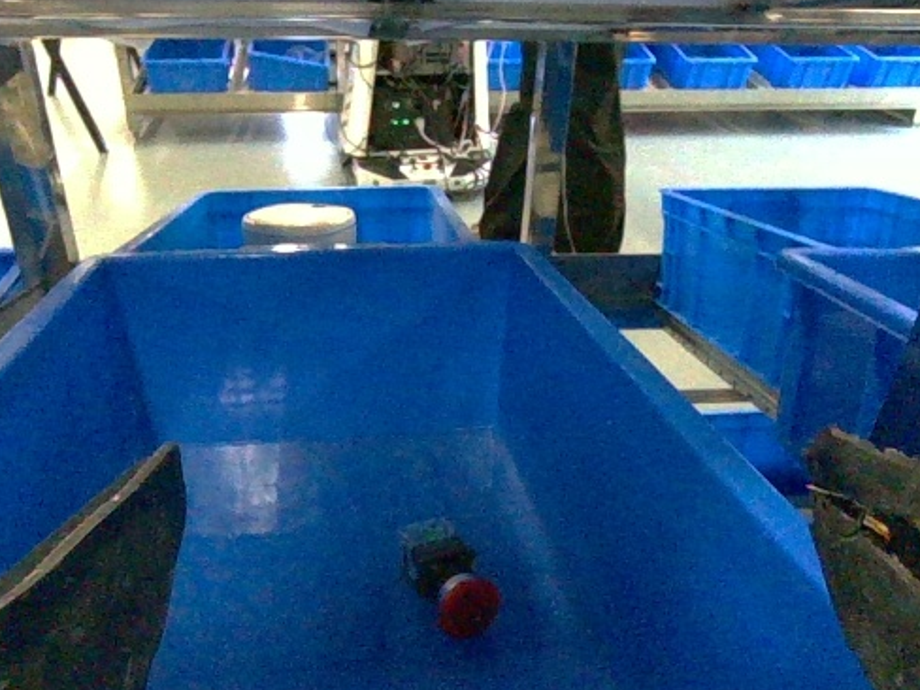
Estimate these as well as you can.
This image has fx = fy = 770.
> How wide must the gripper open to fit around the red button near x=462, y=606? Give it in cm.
approx. 3.5 cm
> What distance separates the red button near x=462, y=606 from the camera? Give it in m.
approx. 0.429 m
